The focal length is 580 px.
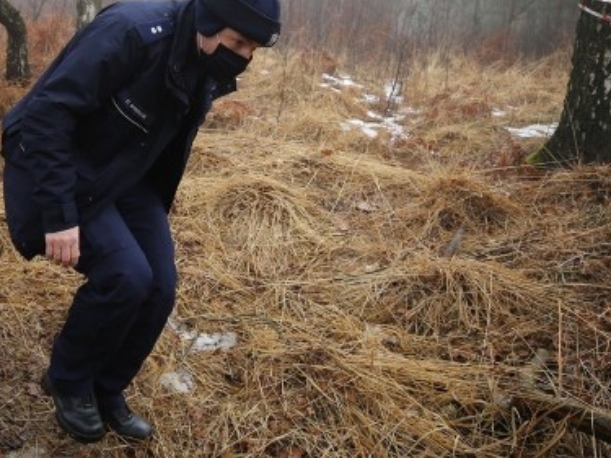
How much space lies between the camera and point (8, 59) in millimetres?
5611

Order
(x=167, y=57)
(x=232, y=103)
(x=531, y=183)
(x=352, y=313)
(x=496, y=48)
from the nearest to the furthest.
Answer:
(x=167, y=57)
(x=352, y=313)
(x=531, y=183)
(x=232, y=103)
(x=496, y=48)

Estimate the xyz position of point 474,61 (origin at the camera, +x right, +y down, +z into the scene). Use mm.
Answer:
(2972, -3085, 11066)

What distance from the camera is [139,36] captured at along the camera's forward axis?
1.77m

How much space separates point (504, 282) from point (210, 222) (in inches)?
69.1

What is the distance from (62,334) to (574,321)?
7.60ft

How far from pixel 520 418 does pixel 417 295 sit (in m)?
0.80

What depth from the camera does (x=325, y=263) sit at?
372 centimetres

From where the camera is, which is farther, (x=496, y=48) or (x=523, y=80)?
(x=496, y=48)

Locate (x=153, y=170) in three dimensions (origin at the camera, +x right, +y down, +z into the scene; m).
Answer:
(-0.58, -0.22, 2.17)

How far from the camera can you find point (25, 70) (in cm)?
571

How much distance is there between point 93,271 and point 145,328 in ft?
1.02

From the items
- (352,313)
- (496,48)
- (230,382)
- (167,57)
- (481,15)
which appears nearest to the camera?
(167,57)

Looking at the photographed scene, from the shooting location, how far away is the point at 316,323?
10.3ft

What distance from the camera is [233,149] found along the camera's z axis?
17.0 ft

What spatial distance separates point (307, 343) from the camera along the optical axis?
2984mm

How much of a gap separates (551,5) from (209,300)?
14083 mm

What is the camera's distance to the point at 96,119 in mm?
1883

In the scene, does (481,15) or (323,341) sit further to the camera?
(481,15)

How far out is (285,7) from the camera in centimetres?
1626

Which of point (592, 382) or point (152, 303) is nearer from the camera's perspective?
point (152, 303)

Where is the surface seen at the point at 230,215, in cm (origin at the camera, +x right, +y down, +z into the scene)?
(-54, -10, 409)

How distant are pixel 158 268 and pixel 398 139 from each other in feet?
14.8
